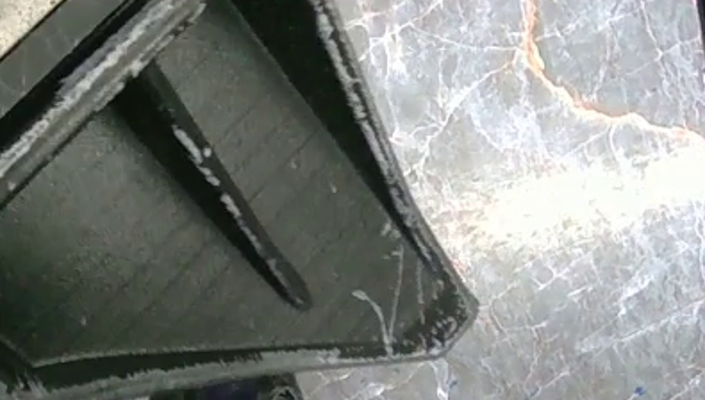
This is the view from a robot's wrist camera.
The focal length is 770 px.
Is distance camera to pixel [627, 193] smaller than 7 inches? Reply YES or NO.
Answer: NO.
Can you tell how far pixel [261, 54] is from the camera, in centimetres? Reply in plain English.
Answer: Measured from the camera, pixel [261, 54] is 10.5 centimetres away.
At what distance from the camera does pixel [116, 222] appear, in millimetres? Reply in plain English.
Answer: Seen from the camera, pixel [116, 222] lies at a depth of 97 millimetres.
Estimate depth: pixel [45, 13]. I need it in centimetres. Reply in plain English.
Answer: The depth of pixel [45, 13] is 7.8 centimetres.
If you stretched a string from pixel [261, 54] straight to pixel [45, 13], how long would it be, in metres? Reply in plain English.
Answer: Pixel [261, 54] and pixel [45, 13] sit about 0.033 metres from each other.
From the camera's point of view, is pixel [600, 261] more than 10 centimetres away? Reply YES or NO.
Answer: YES.
